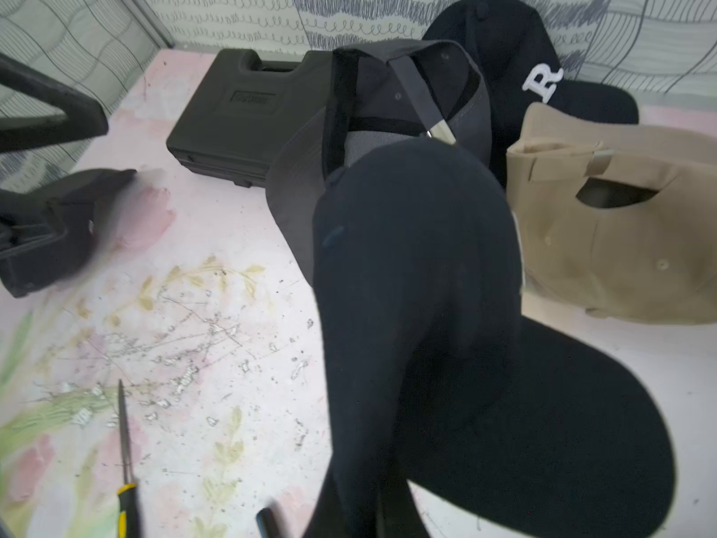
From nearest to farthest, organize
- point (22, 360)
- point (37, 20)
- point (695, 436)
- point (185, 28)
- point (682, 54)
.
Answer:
point (695, 436), point (682, 54), point (22, 360), point (37, 20), point (185, 28)

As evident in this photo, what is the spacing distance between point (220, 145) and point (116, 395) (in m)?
0.325

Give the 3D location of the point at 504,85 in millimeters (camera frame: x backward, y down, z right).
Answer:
(-339, -195, 166)

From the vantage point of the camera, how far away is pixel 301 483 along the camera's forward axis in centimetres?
29.9

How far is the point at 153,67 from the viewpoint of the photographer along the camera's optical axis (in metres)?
0.627

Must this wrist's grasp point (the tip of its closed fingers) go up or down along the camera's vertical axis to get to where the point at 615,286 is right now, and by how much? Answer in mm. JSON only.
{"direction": "up", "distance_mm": 34}

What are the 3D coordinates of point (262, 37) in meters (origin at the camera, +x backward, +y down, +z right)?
(-0.549, -0.400, -0.179)

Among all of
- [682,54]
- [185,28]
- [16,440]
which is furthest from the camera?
[185,28]

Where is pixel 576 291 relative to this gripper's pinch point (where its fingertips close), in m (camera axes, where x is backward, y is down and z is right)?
(-0.168, -0.031, 0.190)

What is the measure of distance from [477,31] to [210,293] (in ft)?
1.355

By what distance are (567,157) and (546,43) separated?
18.4 cm

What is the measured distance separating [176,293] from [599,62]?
0.607 meters

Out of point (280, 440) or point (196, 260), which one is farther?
point (196, 260)

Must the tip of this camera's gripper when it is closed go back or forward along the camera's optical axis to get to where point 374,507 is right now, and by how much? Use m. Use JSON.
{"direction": "back", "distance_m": 0.031}

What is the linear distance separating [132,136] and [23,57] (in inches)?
7.29

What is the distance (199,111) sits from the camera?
429 millimetres

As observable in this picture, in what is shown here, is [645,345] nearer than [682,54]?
Yes

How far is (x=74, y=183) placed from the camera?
0.450 meters

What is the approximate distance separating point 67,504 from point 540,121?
2.081ft

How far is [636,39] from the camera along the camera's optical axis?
33.1 centimetres

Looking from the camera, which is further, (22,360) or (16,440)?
(22,360)

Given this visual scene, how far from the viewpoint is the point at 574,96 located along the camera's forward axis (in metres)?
0.357

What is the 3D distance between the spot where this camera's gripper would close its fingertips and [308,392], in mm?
248

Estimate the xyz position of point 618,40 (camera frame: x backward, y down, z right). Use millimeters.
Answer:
(-337, -243, 296)

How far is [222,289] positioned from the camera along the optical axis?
0.397 m

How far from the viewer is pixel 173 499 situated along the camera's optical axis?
32.2 cm

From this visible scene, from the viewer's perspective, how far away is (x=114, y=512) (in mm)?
332
